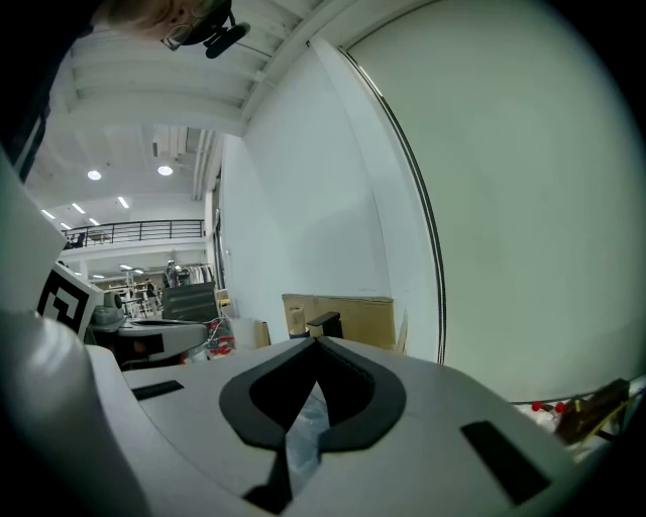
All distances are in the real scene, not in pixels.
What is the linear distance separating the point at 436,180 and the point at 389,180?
232 millimetres

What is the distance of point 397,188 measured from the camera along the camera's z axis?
0.354 meters

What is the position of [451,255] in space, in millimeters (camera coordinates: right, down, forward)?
(430, -13, 416)

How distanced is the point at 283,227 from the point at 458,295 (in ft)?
2.765

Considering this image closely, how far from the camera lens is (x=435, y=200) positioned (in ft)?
1.428

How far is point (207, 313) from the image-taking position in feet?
3.770

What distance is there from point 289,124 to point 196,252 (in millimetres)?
5975

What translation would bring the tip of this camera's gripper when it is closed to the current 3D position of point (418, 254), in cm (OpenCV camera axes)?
(23.8, -6.5, 22.3)

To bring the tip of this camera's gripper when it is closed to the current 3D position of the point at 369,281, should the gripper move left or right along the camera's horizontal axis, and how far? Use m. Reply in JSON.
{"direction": "right", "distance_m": 0.154}

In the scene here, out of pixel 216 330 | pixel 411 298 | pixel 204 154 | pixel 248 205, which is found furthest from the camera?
pixel 204 154

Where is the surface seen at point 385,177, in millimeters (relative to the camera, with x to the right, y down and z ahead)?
(175, -230, 375)

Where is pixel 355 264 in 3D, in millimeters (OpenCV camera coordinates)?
(111, 13, 490)

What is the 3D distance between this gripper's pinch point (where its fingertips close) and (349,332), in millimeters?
421

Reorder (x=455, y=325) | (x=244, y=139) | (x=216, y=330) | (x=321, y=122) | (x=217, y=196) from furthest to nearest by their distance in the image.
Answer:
(x=217, y=196) → (x=244, y=139) → (x=216, y=330) → (x=321, y=122) → (x=455, y=325)

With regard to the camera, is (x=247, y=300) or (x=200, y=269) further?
(x=200, y=269)

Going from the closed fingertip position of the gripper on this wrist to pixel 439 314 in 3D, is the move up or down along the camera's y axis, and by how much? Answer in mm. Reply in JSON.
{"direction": "down", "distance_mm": 136}

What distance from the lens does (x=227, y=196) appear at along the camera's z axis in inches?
78.02

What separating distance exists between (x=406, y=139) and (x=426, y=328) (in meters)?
0.668

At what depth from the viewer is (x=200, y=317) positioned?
1.096 m

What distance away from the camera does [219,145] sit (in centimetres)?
328.1

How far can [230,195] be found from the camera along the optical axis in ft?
5.943

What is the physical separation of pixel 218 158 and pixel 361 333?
5.734 metres

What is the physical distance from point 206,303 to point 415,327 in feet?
5.071

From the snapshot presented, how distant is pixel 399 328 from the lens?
361 millimetres

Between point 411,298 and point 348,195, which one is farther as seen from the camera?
point 348,195

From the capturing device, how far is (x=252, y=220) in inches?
46.03

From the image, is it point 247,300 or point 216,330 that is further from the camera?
point 247,300
